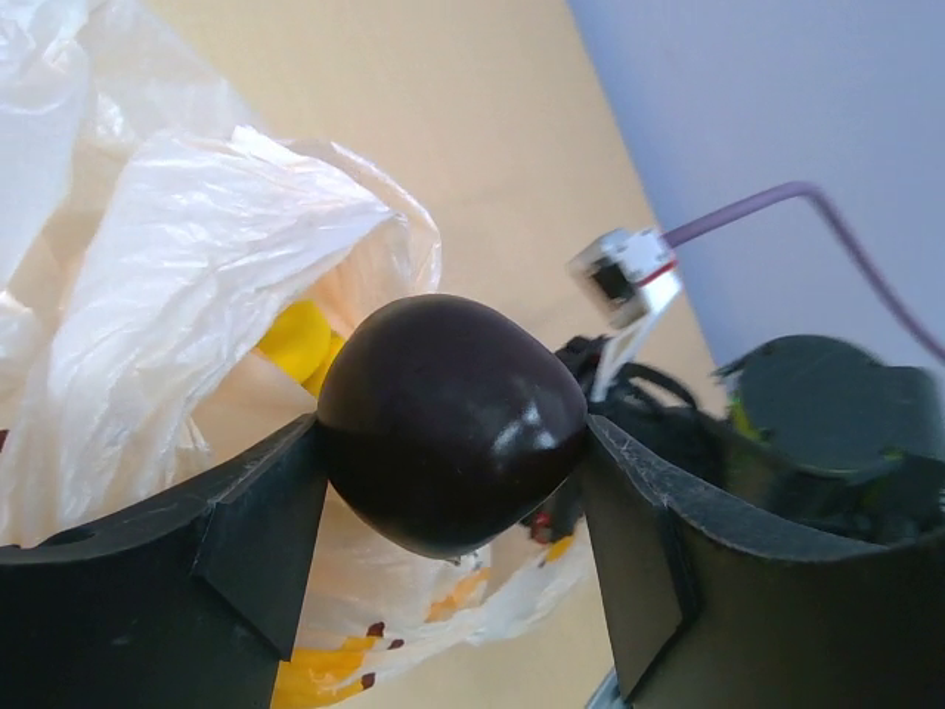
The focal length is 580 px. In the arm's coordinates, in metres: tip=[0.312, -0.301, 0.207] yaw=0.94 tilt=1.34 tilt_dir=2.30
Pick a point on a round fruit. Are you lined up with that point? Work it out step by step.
Round fruit: at (451, 421)
Going straight down, the gripper lands at: (454, 425)
Gap right in the picture ≈ -0.018 m
Gap up in the picture ≈ -0.007 m
Picture right, in the arm's axes = (cos(yaw), sin(yaw)) = (cos(0.94), sin(0.94)) = (0.590, 0.808)
Picture up, in the arm's axes = (-sin(yaw), cos(yaw)) = (-0.808, 0.590)
Move = gap right × picture right + gap up × picture up = -0.018 × (0.590, 0.808) + (-0.007) × (-0.808, 0.590) = (-0.005, -0.019) m
Target = tip + move = (0.312, -0.301) + (-0.005, -0.019) = (0.307, -0.320) m
Length of the move = √((-0.005)² + (-0.019)²) = 0.01965 m
Lined up (within 0.02 m)? 0.01965 < 0.02, so yes
